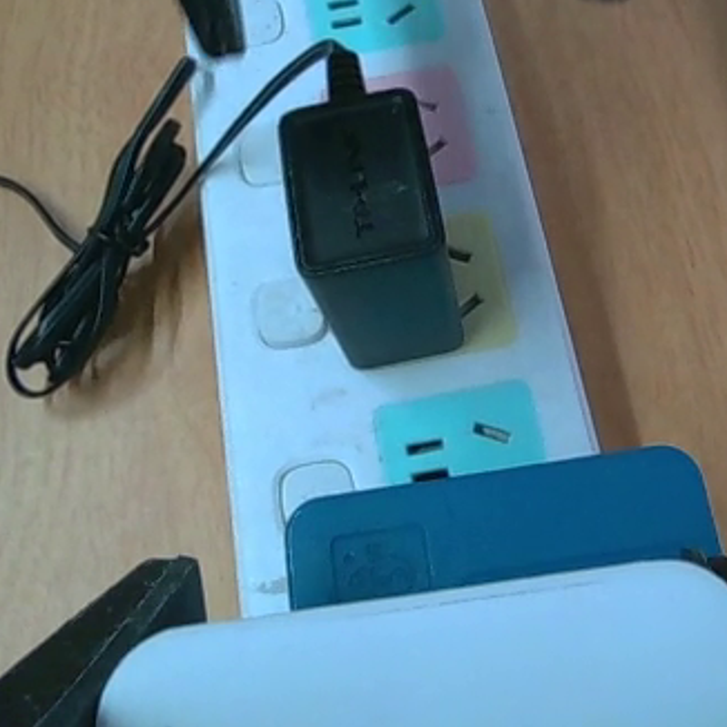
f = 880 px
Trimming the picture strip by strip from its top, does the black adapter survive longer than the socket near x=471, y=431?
no
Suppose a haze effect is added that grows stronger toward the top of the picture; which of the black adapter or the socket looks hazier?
the black adapter
